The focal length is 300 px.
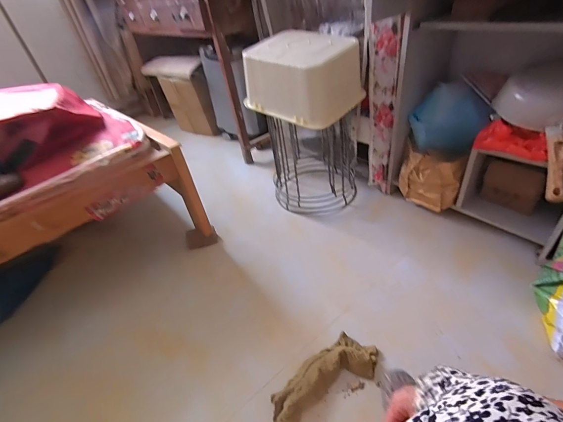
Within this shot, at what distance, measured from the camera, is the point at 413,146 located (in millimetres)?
1059

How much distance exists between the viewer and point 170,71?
1.746 meters

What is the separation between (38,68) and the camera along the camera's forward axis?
1839 millimetres

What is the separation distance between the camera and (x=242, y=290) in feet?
3.004

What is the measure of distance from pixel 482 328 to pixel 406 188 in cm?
53.6

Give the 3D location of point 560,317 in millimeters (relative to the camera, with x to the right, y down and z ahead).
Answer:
(627, 241, 674)

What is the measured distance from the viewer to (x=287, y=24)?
1.150m

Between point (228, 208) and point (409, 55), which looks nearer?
point (409, 55)

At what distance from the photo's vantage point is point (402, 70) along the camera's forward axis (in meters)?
0.939

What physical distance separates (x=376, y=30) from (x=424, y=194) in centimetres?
55.7

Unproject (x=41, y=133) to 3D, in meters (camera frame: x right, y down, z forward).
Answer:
(-0.730, -0.237, 0.915)

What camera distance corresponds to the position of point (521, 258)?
875 mm

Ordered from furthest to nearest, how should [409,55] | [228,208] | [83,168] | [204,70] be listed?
[204,70], [228,208], [409,55], [83,168]

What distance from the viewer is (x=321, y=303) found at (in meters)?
0.872

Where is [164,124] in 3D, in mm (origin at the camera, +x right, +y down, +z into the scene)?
(-849, -630, 2180)

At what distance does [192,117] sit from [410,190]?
4.491 feet

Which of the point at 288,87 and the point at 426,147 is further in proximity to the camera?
the point at 426,147

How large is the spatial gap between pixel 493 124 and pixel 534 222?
1.034 feet

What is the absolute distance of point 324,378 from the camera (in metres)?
0.676

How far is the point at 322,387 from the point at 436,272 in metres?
0.472

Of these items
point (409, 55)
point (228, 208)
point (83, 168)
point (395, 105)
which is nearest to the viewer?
point (83, 168)

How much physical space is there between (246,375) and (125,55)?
2237mm
